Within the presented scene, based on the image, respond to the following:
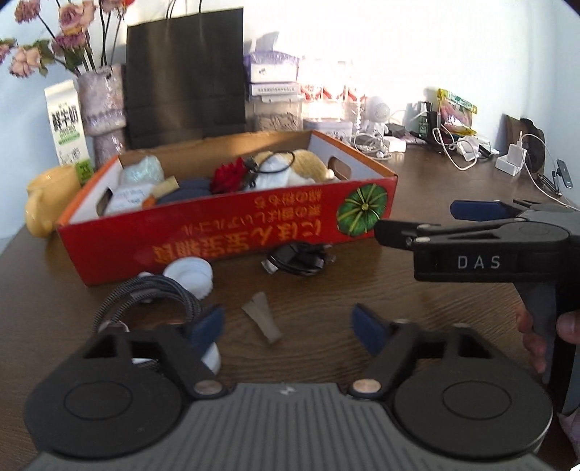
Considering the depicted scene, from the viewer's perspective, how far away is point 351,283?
226 millimetres

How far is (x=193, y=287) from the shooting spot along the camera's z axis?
0.201 metres

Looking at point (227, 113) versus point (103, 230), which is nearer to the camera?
point (103, 230)

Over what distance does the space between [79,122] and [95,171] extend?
0.456ft

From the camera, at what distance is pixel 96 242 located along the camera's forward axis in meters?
0.187

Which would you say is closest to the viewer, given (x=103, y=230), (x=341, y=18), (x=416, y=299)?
(x=103, y=230)

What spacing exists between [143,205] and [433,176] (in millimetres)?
495

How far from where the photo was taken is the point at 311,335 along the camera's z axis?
18.3 cm

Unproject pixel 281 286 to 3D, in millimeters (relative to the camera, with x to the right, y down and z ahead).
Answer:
(-6, 37, 224)

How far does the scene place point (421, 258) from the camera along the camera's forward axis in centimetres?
11.7

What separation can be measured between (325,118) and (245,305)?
55.3 centimetres

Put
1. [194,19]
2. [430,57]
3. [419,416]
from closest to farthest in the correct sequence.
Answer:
[419,416] → [194,19] → [430,57]

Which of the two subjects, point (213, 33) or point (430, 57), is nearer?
point (213, 33)

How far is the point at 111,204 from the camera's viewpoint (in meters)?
0.259

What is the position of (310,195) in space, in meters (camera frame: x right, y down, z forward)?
(0.018, -0.040, 0.227)

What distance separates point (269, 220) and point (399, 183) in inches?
11.49

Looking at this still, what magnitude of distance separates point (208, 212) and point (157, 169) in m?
0.192

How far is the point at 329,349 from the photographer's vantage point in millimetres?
173

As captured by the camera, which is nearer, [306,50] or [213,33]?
[213,33]

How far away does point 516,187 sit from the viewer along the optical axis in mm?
481

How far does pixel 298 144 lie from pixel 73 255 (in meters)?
0.364

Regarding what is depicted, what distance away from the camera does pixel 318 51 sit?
0.562 metres

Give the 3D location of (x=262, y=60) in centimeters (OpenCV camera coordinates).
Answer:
(-5.1, -35.3, 44.0)
